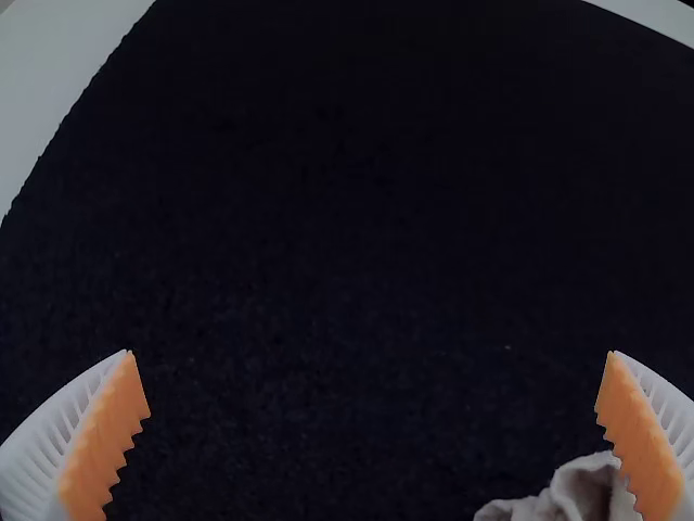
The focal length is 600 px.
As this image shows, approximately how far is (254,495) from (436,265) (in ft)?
0.57

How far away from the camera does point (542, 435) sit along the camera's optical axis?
0.997ft

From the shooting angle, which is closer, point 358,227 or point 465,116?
point 358,227

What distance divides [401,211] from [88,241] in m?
0.20

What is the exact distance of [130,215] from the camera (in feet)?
1.10

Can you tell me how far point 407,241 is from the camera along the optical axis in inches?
14.34

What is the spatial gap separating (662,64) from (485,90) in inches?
12.50

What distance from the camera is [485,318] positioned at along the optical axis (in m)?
0.34

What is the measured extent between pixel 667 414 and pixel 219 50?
0.45m

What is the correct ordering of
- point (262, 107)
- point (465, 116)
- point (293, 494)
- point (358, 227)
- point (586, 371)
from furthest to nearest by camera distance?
point (465, 116) > point (262, 107) > point (358, 227) > point (586, 371) > point (293, 494)

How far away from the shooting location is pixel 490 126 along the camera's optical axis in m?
0.45

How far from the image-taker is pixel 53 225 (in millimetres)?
317

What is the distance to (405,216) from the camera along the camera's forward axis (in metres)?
0.38

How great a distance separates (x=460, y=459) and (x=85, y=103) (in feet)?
1.17

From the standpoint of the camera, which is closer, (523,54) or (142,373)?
(142,373)

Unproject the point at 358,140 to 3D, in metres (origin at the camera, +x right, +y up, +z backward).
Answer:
(-0.014, 0.091, -0.410)

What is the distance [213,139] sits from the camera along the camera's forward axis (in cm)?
38.3

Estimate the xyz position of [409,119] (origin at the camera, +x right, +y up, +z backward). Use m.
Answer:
(0.023, 0.113, -0.435)

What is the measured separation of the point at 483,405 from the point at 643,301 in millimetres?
154

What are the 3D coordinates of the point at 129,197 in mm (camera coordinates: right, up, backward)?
(-155, 46, -342)

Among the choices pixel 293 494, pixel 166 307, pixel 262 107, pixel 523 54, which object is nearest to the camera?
pixel 293 494

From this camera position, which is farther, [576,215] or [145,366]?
[576,215]

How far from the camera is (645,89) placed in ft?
1.85
